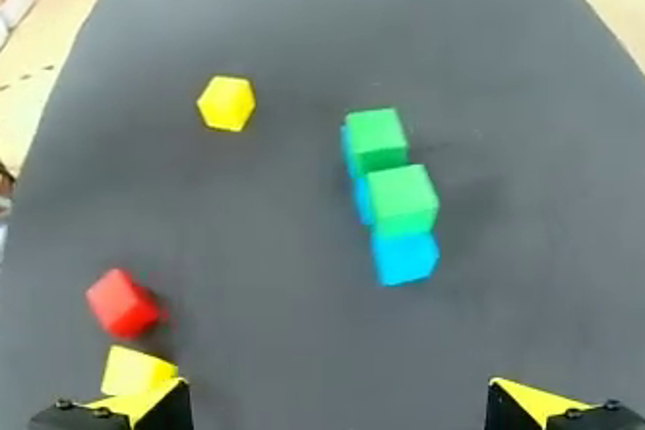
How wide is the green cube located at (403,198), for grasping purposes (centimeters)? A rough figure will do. Close to 3 cm.
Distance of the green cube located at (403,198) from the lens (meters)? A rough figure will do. It's 0.21 m away.
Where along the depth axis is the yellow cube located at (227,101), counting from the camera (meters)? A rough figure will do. About 0.29 m from the camera.
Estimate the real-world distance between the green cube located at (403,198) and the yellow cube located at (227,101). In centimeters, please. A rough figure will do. It's about 17 cm.
